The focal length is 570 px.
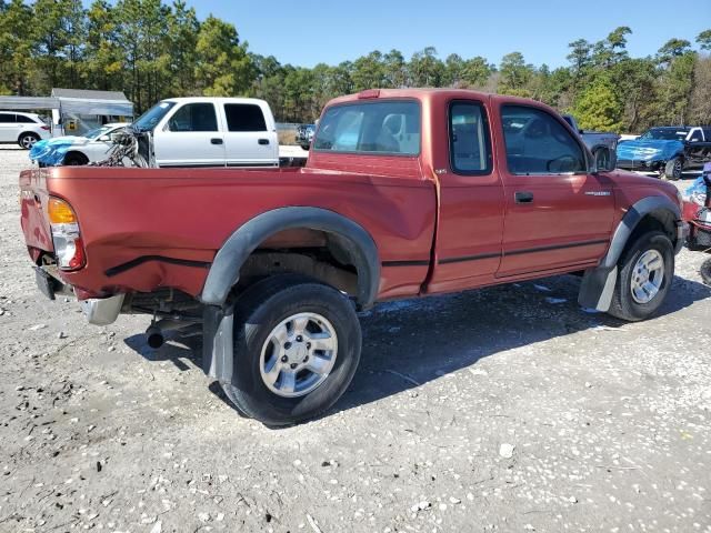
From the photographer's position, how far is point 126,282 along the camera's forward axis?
274cm

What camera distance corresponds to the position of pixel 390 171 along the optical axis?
3.93m

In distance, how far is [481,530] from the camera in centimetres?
244

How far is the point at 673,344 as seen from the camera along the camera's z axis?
4.65 metres

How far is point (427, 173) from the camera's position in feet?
12.1

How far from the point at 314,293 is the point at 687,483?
2.12 m

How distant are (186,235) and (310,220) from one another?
2.18 ft

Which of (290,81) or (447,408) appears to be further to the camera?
(290,81)

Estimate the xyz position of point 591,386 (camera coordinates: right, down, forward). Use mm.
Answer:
(1604, 819, 3840)

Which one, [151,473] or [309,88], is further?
[309,88]

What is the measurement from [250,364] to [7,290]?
3.64 meters

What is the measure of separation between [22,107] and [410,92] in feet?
119

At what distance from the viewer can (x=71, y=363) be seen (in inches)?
153

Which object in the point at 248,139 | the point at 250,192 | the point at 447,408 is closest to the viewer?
the point at 250,192

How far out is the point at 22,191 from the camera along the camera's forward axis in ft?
10.7

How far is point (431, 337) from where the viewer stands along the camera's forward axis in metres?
4.64

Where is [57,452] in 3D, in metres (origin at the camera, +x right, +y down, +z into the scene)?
(-1.52, 0.95, 2.87)

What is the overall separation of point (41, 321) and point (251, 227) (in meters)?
2.75

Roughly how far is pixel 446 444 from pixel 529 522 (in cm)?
66

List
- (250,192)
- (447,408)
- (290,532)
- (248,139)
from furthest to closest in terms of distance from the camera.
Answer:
1. (248,139)
2. (447,408)
3. (250,192)
4. (290,532)

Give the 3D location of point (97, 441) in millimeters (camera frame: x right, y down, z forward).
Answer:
(-1364, 924, 2984)

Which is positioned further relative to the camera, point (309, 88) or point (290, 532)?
point (309, 88)

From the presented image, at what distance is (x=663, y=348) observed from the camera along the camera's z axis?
4574mm
